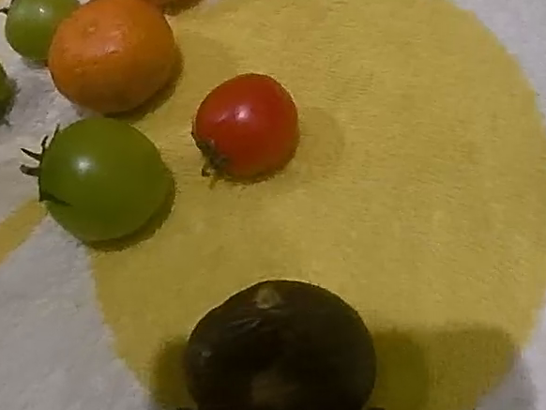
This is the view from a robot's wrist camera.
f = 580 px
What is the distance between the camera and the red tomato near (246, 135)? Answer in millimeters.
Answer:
143 millimeters or so.
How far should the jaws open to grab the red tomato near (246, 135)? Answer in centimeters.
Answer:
Probably around 3 centimeters.
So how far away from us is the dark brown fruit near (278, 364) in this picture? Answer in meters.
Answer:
0.11 meters, roughly.
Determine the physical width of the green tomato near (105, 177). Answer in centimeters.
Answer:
3 centimeters wide.
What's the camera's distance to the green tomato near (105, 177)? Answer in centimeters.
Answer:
Its depth is about 14 centimeters.
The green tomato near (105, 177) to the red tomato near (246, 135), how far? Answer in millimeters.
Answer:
It comes to 37 millimeters.
